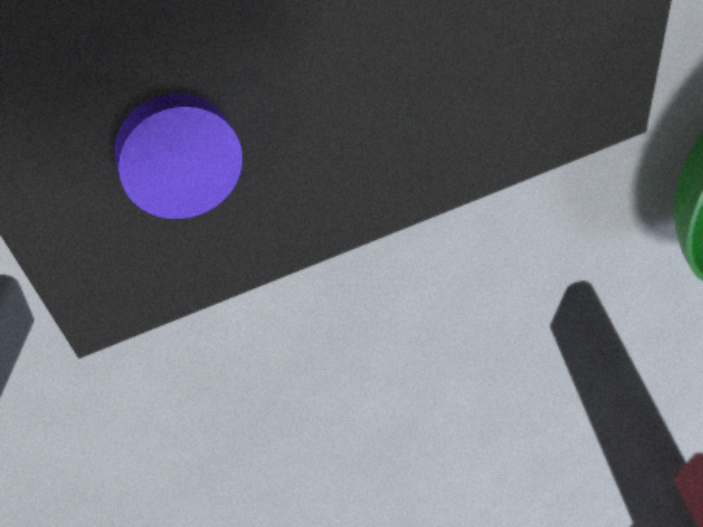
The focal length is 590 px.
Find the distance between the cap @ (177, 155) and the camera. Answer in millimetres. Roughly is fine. 184
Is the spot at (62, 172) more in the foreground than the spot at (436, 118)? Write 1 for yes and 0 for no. 1
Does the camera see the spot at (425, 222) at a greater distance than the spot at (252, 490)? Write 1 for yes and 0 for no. 0
